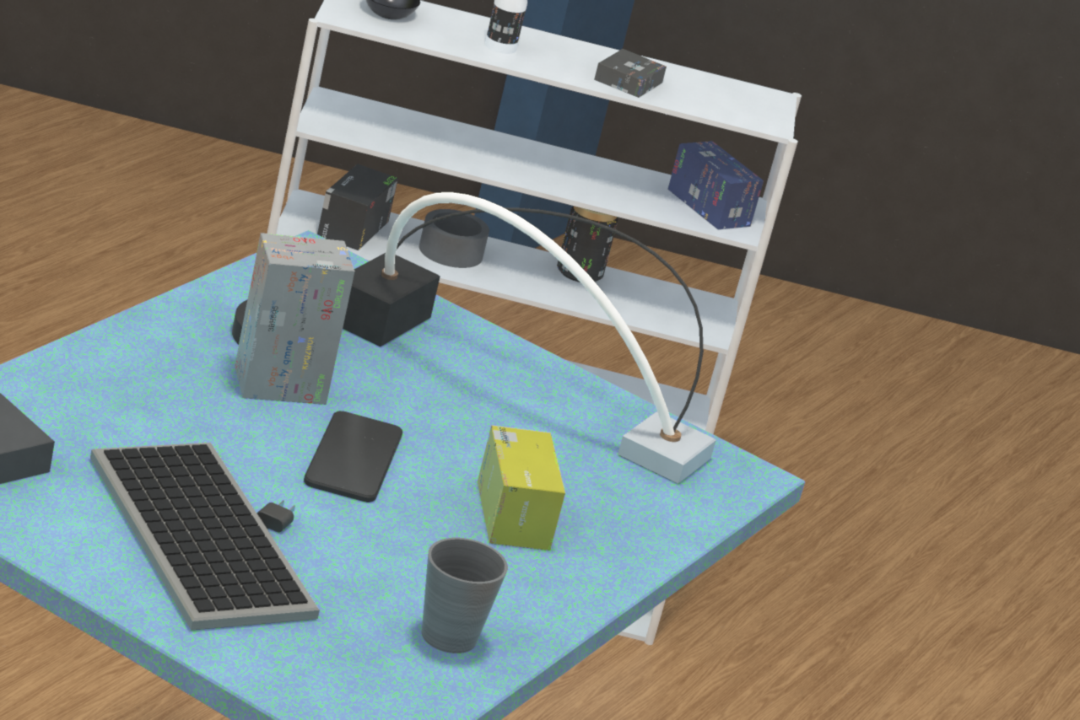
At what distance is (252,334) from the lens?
3.044 meters

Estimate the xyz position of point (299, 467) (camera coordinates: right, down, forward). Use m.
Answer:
(-0.251, 0.112, 2.970)

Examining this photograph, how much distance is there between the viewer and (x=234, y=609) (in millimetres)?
2691

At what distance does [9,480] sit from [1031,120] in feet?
10.354

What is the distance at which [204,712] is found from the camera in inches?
160.34

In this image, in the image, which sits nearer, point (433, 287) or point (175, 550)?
point (175, 550)

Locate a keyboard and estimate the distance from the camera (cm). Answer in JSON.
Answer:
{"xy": [203, 536], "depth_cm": 278.4}

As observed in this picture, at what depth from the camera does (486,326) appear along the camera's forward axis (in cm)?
333.8

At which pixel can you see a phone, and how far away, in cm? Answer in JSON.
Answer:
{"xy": [353, 456], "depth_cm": 299.7}

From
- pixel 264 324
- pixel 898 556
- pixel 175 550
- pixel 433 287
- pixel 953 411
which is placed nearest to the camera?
pixel 175 550

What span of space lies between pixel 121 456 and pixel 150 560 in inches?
6.50

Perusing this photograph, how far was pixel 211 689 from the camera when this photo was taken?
8.573 feet

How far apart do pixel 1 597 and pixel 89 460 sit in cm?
138.4

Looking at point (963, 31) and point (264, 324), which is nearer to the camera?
point (264, 324)

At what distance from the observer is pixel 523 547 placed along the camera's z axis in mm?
2929

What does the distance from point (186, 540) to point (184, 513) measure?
49mm

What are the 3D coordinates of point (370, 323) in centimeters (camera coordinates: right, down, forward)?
(-19.1, -4.2, 323.1)

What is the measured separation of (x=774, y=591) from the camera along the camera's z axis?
4703 mm

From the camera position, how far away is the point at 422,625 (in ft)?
9.010
